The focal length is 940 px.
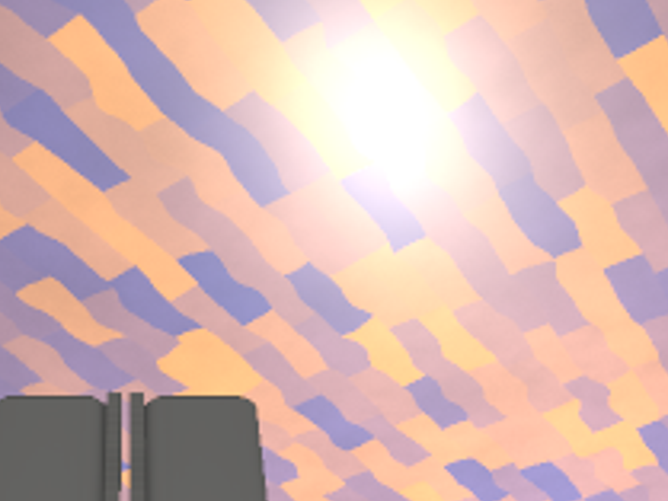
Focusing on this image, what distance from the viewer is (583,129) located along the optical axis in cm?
40.7

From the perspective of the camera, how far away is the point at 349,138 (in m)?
0.387

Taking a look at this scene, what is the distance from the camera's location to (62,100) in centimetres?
34.4

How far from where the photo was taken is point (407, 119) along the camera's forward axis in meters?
0.385

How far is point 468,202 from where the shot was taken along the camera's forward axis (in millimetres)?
427

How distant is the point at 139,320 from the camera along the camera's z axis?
44.6 centimetres

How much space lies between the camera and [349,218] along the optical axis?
1.381 feet
